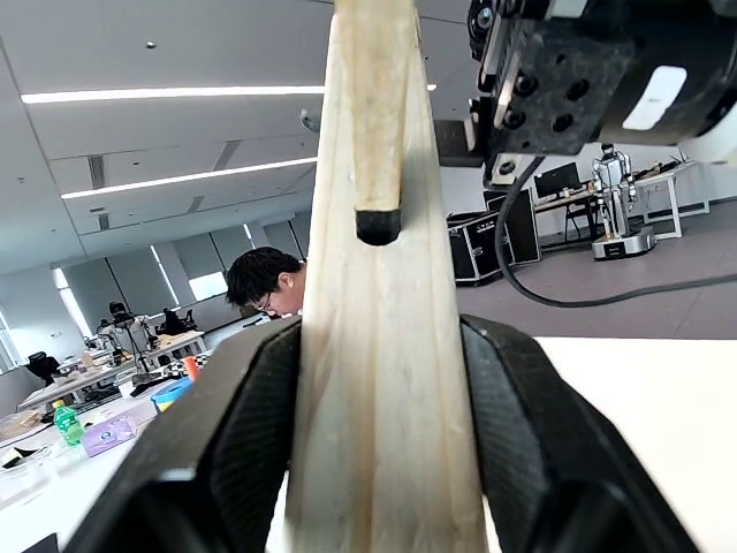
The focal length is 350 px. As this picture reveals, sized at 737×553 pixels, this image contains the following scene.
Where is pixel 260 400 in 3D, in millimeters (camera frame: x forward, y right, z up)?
(65, -21, -18)

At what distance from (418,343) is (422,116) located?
0.078 m

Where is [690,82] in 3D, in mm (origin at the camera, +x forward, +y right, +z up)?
(129, 119, 83)

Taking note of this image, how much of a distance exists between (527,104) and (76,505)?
101.5 cm

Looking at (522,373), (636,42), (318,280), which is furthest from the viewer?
(636,42)

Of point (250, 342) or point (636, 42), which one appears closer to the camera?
point (250, 342)

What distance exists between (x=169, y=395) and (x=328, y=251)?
1.737 ft

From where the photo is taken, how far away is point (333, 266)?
0.088 meters

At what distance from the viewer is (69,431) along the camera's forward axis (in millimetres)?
1061

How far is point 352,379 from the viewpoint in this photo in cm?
7.7

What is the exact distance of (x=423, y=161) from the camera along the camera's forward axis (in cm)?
10.5

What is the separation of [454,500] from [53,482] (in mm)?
1209

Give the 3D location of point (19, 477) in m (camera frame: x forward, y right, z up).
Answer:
(0.949, -0.998, -0.493)

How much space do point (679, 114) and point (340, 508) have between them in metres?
0.187

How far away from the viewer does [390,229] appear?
0.088 meters

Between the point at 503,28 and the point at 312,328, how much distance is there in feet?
0.459

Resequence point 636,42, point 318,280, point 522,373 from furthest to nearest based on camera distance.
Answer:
point 636,42, point 318,280, point 522,373

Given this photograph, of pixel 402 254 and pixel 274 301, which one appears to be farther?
pixel 274 301

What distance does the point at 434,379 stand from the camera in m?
0.075

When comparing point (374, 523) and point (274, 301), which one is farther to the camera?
point (274, 301)

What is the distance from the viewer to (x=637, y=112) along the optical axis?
139mm

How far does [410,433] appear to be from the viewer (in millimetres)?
72

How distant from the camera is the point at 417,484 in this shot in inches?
2.69
